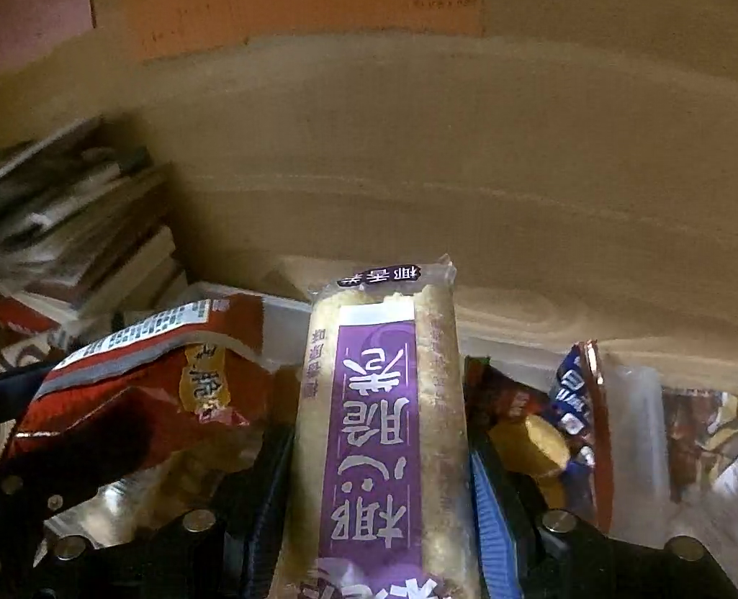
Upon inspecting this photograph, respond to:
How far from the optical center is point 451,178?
0.713 feet

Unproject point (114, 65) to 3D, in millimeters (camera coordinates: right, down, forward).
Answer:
(-166, -156, 227)

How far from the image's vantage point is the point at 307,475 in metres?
0.10

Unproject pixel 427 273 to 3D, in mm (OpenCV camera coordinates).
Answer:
(18, -8, 140)

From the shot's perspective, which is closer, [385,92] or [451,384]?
[451,384]

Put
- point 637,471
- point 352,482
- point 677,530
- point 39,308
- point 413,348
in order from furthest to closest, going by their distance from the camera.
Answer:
1. point 39,308
2. point 677,530
3. point 637,471
4. point 413,348
5. point 352,482

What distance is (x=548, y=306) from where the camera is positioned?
0.24 m

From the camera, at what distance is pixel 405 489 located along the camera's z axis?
0.295 feet

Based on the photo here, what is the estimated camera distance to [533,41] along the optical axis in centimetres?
16.2

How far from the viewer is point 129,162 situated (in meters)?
0.25

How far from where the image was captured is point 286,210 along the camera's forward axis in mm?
262

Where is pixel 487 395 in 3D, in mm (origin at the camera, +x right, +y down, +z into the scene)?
(40, 32, 144)

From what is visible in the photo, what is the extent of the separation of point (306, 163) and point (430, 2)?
0.365 ft

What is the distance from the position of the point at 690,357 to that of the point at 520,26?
0.707 ft

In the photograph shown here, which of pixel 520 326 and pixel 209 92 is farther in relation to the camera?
pixel 520 326

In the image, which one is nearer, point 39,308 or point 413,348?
point 413,348

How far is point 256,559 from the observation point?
69 mm

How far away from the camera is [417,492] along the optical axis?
3.51 inches

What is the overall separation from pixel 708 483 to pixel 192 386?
0.28 m

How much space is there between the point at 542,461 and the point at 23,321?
33.0 cm

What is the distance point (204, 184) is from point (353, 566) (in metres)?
0.25

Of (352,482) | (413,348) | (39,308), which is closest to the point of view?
(352,482)

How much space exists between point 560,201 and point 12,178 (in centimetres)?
30.0
